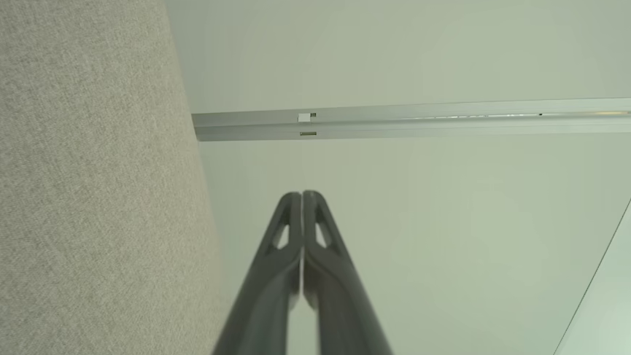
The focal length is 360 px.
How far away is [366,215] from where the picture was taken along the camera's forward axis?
844 millimetres

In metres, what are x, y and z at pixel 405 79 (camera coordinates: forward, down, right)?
(0.679, -0.184, 0.169)

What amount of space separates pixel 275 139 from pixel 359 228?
0.984 ft

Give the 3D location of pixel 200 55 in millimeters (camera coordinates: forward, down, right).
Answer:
(662, -232, -217)

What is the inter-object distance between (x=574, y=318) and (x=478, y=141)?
2.153ft

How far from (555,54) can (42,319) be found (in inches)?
32.20

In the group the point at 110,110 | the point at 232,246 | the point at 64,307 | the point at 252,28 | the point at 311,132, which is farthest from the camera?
the point at 232,246

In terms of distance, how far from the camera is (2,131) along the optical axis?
147 millimetres

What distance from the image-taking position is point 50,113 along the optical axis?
0.574 feet

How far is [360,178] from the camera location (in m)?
0.796

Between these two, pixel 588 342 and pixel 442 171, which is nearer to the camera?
pixel 442 171

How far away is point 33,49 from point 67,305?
0.446 ft

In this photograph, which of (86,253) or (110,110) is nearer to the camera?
(86,253)

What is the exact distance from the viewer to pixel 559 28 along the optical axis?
646 mm

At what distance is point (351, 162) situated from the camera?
0.776m

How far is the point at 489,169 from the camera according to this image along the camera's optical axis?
0.781 m

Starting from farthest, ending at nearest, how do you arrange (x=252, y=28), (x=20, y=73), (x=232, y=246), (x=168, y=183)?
(x=232, y=246) → (x=252, y=28) → (x=168, y=183) → (x=20, y=73)

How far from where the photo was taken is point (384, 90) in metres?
0.692

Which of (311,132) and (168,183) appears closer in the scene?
(168,183)

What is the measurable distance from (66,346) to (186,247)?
6.64 inches

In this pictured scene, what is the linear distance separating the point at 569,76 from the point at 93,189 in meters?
0.800

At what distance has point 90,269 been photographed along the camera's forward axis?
8.00 inches

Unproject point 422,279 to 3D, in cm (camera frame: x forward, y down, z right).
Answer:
(92.7, 26.2, 27.7)
